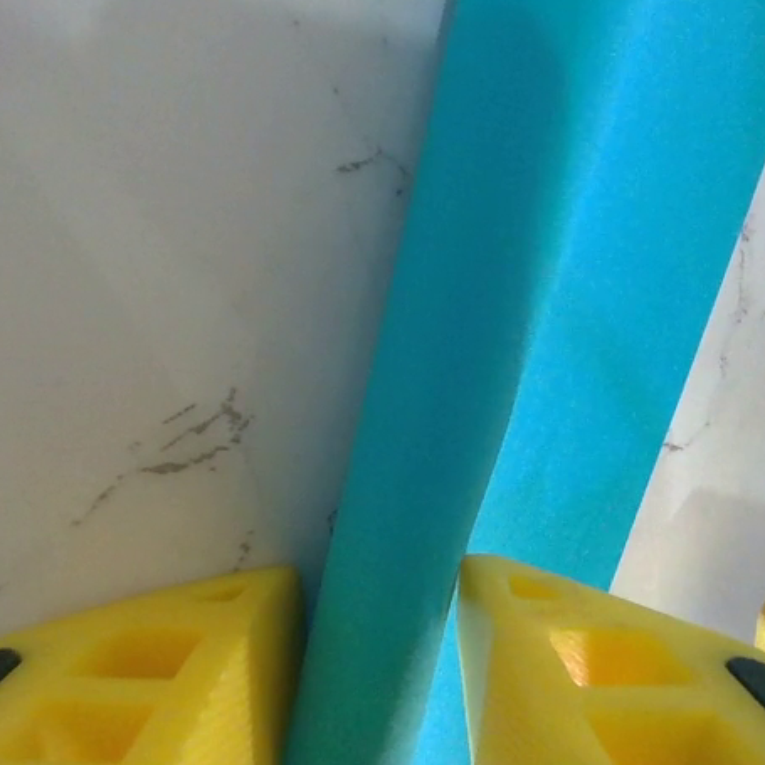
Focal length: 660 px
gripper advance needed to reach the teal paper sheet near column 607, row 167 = 0.04 m
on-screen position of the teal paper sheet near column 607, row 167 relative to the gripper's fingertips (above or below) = Above
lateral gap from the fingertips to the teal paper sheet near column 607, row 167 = Right 0.04 m
